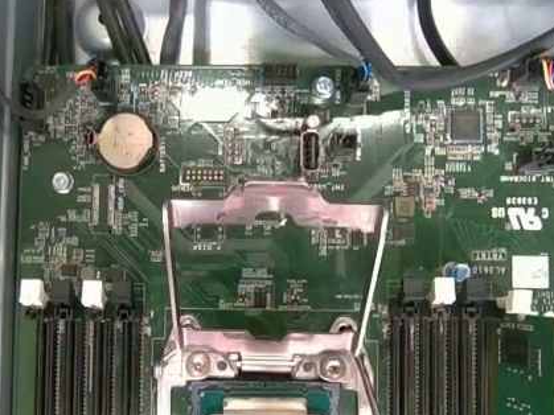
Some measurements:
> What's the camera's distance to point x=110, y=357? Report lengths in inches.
7.0 in, roughly.
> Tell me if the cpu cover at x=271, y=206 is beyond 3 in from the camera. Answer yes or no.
yes
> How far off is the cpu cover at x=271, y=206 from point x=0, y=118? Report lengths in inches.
They're about 3.9 in apart.
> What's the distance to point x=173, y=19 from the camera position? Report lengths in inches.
That's 8.4 in.
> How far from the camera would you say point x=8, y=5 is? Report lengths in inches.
It's about 7.3 in away.
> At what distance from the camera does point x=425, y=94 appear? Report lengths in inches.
Maybe 7.8 in.
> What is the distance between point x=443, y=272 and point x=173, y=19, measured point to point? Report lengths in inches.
They're about 5.6 in apart.
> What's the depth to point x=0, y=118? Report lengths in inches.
It's about 7.1 in away.
